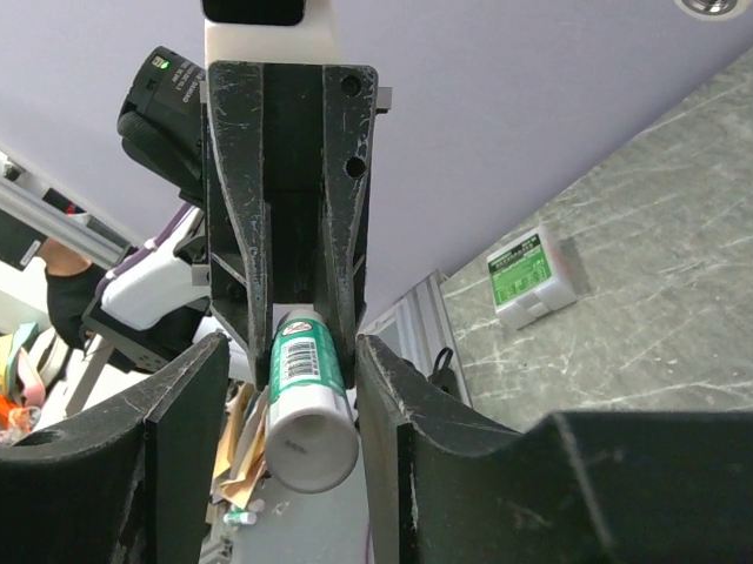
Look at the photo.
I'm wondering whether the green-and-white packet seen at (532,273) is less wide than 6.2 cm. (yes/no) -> No.
